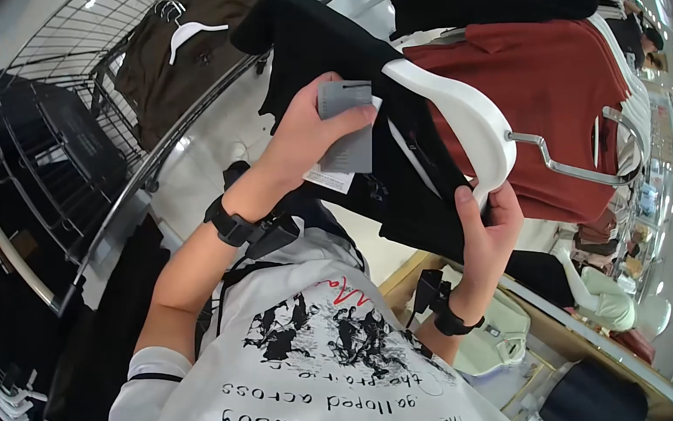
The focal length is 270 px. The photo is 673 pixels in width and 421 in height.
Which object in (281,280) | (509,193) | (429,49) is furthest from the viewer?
(429,49)

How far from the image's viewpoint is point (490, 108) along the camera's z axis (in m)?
0.147

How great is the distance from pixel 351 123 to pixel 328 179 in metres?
0.061

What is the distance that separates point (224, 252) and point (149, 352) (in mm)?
147

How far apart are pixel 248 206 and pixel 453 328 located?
282 millimetres

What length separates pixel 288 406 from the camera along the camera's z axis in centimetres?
15.0

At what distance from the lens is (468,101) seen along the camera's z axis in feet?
0.482

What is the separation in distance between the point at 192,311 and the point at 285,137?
23.0 cm

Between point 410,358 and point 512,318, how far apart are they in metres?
1.316

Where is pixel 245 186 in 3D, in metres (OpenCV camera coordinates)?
(-0.085, -0.022, 0.239)

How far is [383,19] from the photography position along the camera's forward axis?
1.383m

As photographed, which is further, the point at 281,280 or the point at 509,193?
the point at 281,280

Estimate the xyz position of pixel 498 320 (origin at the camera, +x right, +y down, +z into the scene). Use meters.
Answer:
(0.857, 0.577, 1.128)

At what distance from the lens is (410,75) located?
0.172m

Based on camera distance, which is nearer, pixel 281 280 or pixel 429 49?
pixel 281 280

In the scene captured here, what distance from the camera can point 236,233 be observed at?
0.258 metres

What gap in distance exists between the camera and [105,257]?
94.3cm

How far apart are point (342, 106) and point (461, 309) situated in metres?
0.261

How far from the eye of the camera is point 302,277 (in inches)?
13.87

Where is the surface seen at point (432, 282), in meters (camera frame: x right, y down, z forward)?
(0.122, 0.091, 0.313)

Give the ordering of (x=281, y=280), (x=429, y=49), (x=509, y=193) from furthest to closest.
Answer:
(x=429, y=49) > (x=281, y=280) > (x=509, y=193)

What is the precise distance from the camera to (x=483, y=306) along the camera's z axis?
0.835 ft
